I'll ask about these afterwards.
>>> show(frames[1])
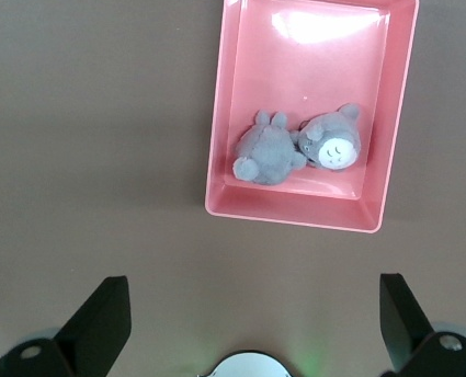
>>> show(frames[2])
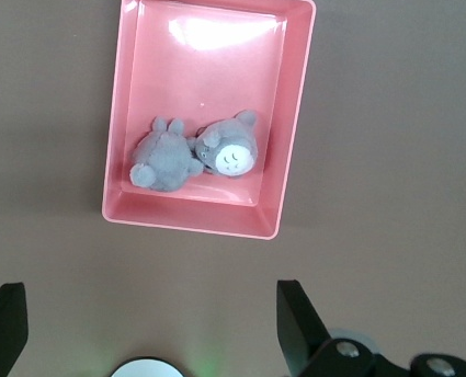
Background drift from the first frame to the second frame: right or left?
Left

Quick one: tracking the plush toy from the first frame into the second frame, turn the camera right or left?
Left

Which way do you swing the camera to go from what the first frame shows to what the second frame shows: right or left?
Right

